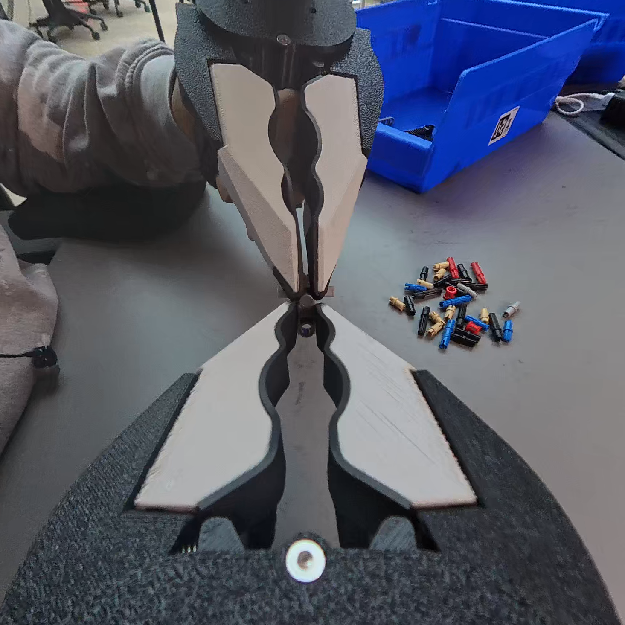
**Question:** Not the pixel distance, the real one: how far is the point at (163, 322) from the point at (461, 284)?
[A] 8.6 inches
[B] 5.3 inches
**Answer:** [A]

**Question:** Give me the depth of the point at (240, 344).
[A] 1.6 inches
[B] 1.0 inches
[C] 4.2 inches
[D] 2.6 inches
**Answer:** [C]

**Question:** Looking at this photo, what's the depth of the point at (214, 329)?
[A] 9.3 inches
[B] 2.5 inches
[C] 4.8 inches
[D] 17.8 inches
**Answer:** [A]

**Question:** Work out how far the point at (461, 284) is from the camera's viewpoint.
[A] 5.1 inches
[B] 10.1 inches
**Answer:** [B]

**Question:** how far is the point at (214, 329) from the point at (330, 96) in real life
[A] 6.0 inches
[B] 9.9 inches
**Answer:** [A]

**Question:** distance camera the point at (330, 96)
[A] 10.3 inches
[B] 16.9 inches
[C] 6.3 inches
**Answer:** [C]

